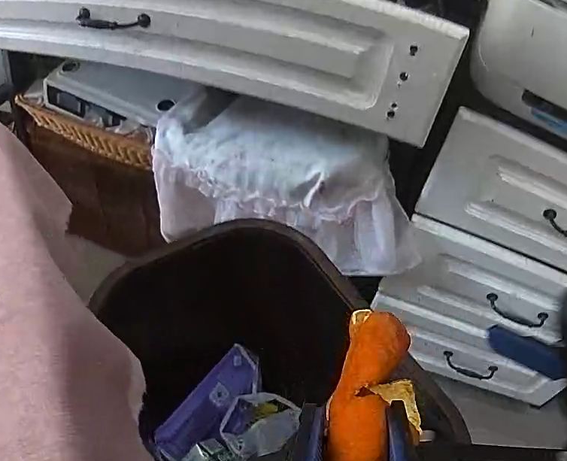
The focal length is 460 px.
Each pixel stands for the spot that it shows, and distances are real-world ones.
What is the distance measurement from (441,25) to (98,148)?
60.5 cm

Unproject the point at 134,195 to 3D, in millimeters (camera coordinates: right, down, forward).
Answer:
(-279, -70, 833)

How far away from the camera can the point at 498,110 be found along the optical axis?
48.6 centimetres

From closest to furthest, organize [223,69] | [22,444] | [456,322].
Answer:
[22,444]
[223,69]
[456,322]

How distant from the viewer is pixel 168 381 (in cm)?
48.6

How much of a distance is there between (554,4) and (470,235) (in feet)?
1.128

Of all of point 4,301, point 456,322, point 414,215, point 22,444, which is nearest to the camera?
point 22,444

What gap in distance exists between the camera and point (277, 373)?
1.758 ft

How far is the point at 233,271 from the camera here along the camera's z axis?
0.430 meters

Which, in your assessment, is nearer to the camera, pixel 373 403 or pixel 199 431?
pixel 373 403

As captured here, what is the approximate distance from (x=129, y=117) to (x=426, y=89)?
1.646 ft

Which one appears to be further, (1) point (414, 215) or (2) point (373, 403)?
(1) point (414, 215)

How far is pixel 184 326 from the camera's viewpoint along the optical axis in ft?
1.456

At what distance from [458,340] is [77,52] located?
29.39 inches

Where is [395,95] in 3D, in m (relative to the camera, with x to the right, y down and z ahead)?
(0.111, -0.142, 0.453)

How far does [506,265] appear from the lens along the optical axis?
0.604 m

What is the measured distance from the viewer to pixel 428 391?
31.4 cm

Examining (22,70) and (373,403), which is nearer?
(373,403)

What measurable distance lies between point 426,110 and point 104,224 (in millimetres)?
741

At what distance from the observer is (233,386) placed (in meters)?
0.510

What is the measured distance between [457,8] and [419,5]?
1.56 inches

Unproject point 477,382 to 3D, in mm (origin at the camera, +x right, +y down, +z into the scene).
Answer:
(373, 290, 801)

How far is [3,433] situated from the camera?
0.360 ft
